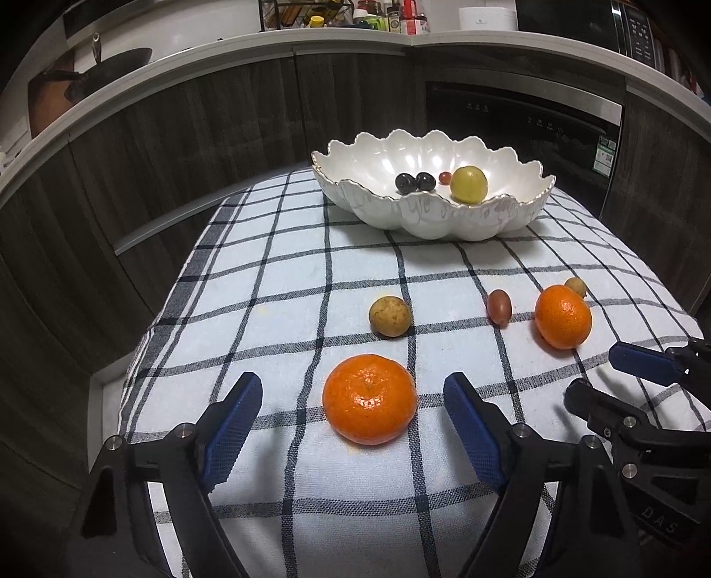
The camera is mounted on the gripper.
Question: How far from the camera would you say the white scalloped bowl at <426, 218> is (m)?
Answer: It's 0.199 m away.

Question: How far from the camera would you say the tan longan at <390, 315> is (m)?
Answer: It's 0.165 m away.

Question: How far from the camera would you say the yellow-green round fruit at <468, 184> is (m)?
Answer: It's 0.278 m away.

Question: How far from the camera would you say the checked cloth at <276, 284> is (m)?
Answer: It's 0.223 m away.

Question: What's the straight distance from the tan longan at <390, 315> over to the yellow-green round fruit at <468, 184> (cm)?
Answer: Around 21.7 cm.

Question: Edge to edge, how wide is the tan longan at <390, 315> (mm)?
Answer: I'd estimate 27 mm.

